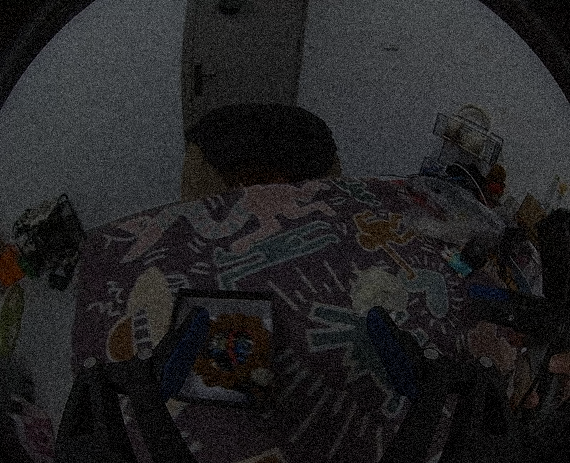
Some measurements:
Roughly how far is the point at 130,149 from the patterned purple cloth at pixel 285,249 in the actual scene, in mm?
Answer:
roughly 1483 millimetres
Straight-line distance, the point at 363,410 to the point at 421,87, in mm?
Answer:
Straight line: 1132 millimetres.
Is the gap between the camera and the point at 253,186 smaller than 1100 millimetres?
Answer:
yes
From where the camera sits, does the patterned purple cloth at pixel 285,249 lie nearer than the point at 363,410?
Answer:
no
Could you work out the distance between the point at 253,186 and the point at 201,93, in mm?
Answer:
About 1255 millimetres apart.
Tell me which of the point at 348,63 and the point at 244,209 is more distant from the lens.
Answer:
The point at 348,63 is more distant.
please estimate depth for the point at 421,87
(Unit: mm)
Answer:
Estimated at 638 millimetres.
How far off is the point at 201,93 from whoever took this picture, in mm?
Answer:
Around 1128 millimetres.
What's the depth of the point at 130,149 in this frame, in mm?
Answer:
The point at 130,149 sits about 1115 millimetres away.
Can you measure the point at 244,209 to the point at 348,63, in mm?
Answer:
Roughly 1213 millimetres in a straight line.
